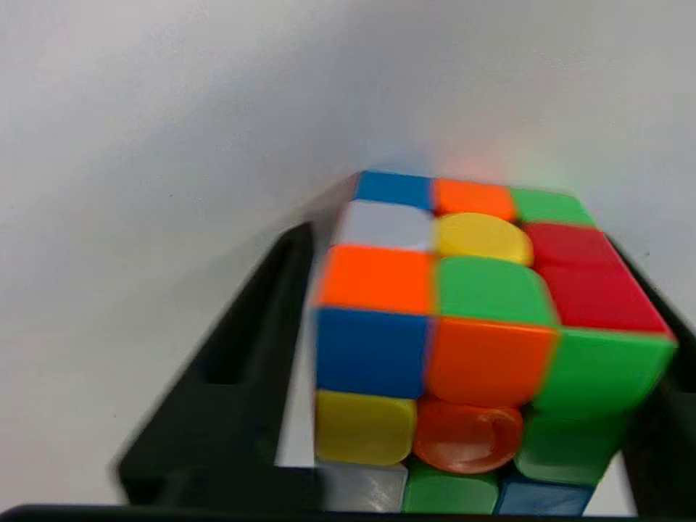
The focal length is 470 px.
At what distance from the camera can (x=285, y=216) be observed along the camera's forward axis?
0.128 m

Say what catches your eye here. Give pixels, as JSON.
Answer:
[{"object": "cube", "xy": [481, 327]}]

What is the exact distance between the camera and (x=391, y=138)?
0.388 ft

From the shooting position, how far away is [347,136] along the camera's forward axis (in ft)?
0.389

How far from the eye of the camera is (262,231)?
13.1cm

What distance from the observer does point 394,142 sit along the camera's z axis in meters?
0.119
